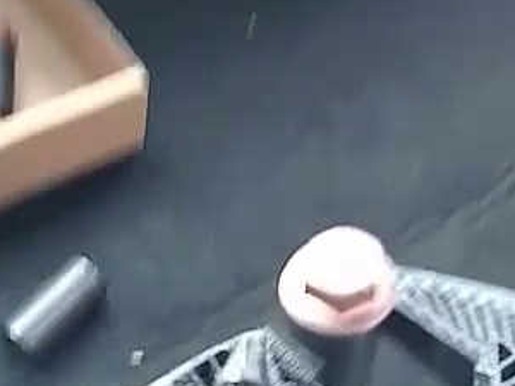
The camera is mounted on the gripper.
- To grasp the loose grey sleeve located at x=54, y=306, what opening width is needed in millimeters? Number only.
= 18
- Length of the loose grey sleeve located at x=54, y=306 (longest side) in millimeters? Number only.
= 38
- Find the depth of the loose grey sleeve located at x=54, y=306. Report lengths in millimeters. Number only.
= 264
